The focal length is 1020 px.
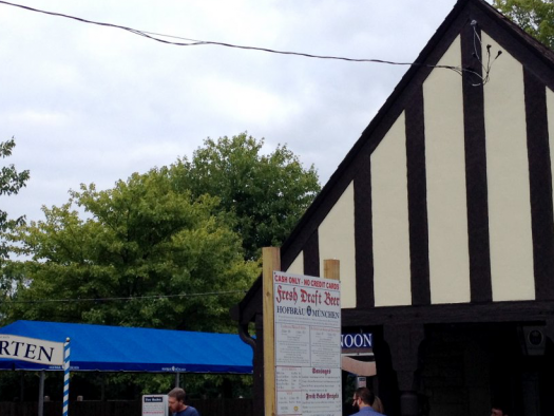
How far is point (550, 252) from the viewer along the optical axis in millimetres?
10283

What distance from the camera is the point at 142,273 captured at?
109ft

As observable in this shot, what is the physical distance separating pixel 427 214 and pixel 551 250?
4.58ft

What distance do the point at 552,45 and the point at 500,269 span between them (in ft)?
76.5

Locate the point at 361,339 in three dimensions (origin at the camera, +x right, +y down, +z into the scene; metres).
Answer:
(0.96, 1.50, 11.79)

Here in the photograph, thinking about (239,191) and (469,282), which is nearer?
(469,282)

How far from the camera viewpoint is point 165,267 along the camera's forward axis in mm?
33628

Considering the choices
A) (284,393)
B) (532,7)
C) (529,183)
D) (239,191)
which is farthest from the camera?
(239,191)

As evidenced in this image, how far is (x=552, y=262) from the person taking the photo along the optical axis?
1025 centimetres

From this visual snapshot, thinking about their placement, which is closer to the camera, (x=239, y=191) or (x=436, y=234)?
(x=436, y=234)

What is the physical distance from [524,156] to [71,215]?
25924 millimetres

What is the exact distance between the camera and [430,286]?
35.8 ft

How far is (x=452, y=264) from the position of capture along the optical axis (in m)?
10.8

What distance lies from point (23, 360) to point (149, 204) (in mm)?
19419

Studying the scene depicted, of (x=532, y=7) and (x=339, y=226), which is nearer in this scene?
(x=339, y=226)

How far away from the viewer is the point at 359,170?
11551 millimetres

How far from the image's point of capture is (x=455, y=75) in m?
11.2

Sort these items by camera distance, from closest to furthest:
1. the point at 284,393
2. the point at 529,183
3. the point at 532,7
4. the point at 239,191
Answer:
1. the point at 284,393
2. the point at 529,183
3. the point at 532,7
4. the point at 239,191

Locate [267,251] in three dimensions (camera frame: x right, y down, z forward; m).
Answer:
(-0.07, 0.30, 6.96)

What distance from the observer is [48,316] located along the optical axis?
3455 cm

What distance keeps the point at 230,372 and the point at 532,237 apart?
15.1 meters

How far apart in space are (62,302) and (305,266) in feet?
78.1

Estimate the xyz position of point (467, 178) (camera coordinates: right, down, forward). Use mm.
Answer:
(2015, -308, 10882)
